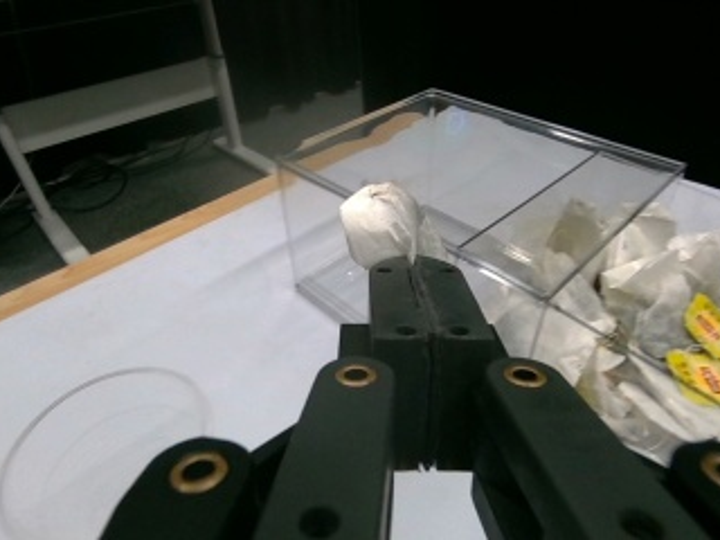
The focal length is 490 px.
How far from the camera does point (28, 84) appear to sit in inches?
63.45

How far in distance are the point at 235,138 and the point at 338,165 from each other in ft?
5.56

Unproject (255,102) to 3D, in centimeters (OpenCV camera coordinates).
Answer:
(-46.5, -74.7, 216.6)

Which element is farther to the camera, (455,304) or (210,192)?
(210,192)

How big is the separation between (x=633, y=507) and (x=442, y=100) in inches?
14.27

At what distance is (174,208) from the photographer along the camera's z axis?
1.64 metres

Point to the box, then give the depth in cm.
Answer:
[563,140], 31.5 cm

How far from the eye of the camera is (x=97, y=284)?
1.248ft

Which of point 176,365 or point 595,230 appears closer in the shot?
point 595,230

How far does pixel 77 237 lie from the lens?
4.990 feet

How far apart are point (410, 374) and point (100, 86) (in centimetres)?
189.2

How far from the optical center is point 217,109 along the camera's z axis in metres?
2.07

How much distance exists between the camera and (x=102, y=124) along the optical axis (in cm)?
168.7

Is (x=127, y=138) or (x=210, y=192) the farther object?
(x=127, y=138)

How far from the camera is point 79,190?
69.21 inches

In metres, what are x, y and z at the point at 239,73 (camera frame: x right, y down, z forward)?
(-0.508, -0.833, 2.053)

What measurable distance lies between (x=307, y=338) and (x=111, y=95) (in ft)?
5.54

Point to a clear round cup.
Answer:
[97, 451]

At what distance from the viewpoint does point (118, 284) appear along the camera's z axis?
380 mm
